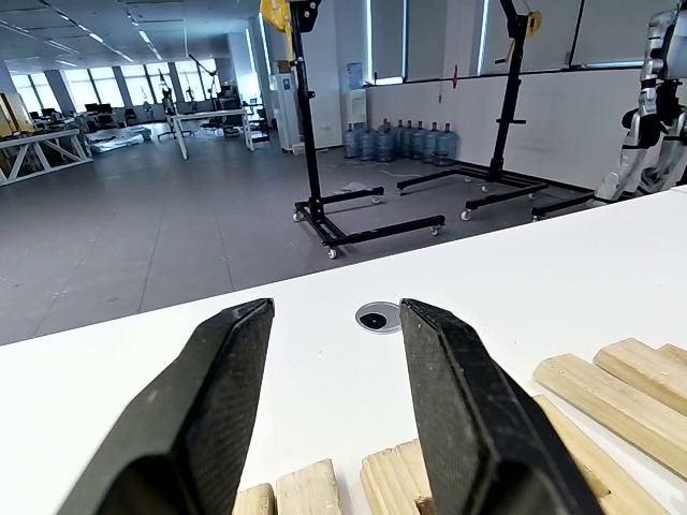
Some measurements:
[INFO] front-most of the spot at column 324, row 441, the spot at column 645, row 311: The spot at column 324, row 441.
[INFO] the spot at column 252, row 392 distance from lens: 3.2 inches.
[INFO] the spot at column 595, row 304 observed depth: 14.1 inches.
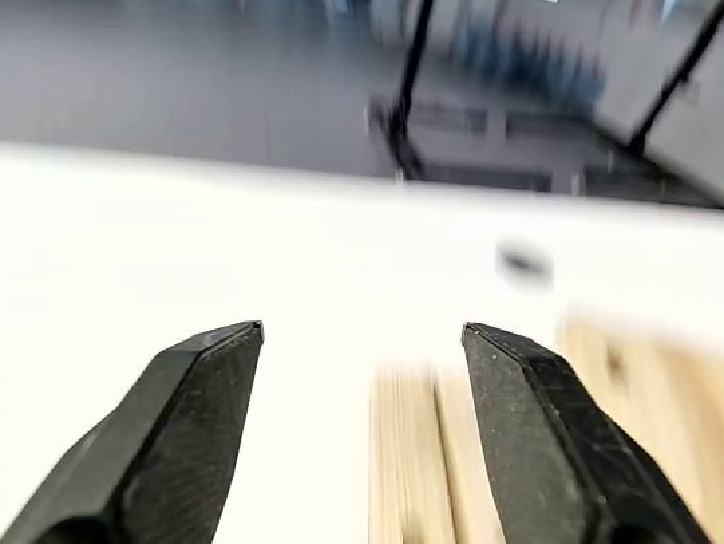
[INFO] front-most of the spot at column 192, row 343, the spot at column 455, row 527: The spot at column 192, row 343.
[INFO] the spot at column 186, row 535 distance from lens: 2.5 inches.
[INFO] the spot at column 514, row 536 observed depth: 2.8 inches.
